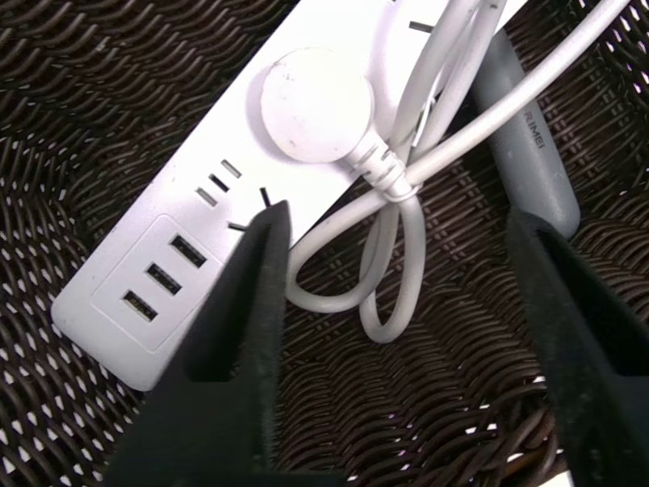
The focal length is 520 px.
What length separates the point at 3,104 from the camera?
0.194m

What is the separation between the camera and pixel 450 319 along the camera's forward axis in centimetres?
19.1

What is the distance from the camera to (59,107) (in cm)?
21.1

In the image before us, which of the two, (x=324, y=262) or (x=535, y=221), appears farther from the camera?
(x=324, y=262)

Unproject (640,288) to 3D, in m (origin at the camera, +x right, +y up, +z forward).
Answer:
(0.090, -0.013, 0.142)

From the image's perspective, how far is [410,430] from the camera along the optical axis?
0.490 feet

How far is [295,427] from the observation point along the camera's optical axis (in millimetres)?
182

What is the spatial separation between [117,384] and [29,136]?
0.105 m

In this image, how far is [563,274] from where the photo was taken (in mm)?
111

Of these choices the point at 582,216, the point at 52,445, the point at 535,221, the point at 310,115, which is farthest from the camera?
the point at 582,216

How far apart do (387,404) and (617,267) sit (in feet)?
0.281

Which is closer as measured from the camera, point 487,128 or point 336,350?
point 487,128

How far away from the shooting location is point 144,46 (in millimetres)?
200

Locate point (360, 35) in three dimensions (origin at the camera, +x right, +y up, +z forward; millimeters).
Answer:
(11, 61, 152)

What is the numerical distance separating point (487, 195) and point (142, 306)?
14.2 cm

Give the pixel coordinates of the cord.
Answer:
[402, 270]

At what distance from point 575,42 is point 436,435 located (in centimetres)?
12.0

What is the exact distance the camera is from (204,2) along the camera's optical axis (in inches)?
7.58
